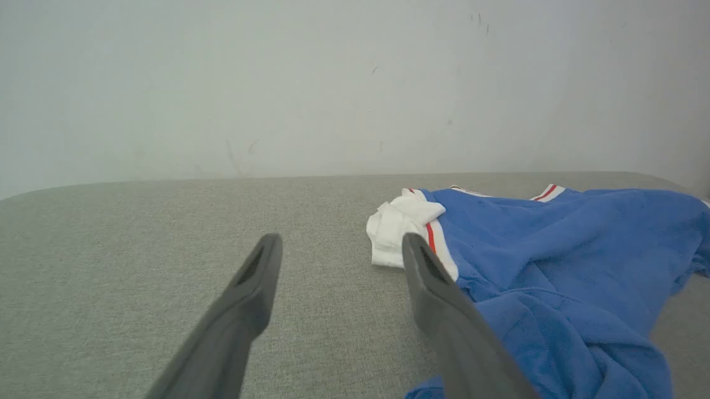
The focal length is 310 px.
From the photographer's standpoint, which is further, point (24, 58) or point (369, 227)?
point (24, 58)

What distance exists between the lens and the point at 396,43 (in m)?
0.489

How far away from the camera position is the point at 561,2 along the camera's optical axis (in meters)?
0.499

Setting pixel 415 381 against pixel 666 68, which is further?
pixel 666 68

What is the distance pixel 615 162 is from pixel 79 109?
1.036 m

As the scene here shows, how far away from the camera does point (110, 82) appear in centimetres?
44.3

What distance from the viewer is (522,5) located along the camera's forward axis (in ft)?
1.613

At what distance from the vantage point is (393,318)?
0.218 meters

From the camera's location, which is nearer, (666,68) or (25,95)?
(25,95)

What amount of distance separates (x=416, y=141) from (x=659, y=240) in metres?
0.376

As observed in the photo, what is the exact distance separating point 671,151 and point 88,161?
1.219 metres

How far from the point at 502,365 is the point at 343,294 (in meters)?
0.183

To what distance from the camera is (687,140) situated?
2.295 ft

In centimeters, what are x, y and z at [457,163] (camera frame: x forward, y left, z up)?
(62.2, -20.6, 7.1)

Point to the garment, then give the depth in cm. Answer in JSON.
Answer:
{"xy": [569, 250], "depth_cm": 27.3}

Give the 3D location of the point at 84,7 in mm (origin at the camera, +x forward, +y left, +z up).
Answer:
(394, 353, 251)

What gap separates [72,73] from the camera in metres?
0.428

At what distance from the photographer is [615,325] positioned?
0.597 ft

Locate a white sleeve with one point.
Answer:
(400, 227)
